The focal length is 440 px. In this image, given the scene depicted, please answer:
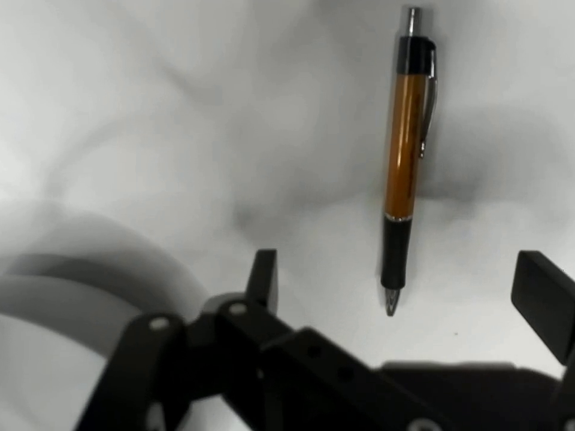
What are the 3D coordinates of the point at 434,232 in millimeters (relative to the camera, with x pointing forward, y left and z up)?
(207, -71, -8)

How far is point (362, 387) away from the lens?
3.13 inches

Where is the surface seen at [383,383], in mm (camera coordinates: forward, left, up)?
(79, -18, -31)

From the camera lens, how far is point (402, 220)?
196mm

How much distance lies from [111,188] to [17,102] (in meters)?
0.053

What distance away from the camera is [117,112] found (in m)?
0.199

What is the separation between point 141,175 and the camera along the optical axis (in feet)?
0.688

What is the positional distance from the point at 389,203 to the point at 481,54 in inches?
2.84

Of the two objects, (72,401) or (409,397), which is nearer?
(409,397)

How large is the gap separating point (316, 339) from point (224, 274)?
13.6 centimetres

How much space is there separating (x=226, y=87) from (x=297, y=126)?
1.36 inches

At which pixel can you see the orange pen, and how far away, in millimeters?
(403, 143), 183 millimeters

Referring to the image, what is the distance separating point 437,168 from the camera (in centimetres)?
19.5

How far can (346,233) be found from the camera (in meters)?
0.211

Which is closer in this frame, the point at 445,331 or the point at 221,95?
the point at 221,95

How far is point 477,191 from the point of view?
0.198 metres

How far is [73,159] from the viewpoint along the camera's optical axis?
209mm

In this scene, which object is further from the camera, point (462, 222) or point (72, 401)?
point (72, 401)
